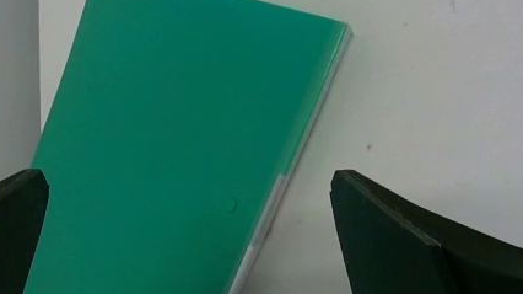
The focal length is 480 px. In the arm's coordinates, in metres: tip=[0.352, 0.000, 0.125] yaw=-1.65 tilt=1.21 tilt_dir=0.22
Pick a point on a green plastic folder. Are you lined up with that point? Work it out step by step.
Green plastic folder: pixel (190, 95)
Where the gripper would land if lowered straight down: (344, 200)
Error right in the image ~ -0.088 m
Error up in the image ~ 0.068 m
Image right, in the arm's axes = (cos(yaw), sin(yaw)) = (cos(-1.65), sin(-1.65)) = (-0.079, -0.997)
Image up, in the arm's axes = (-sin(yaw), cos(yaw)) = (0.997, -0.079)
Move = error right * image right + error up * image up = -0.088 * (-0.079, -0.997) + 0.068 * (0.997, -0.079) = (0.075, 0.082) m
Target = tip + move = (0.352, 0.000) + (0.075, 0.082) = (0.427, 0.082) m
Length of the move = sqrt(0.075**2 + 0.082**2) = 0.111 m
Lined up (within 0.02 m)? 0.111 >= 0.02, so no
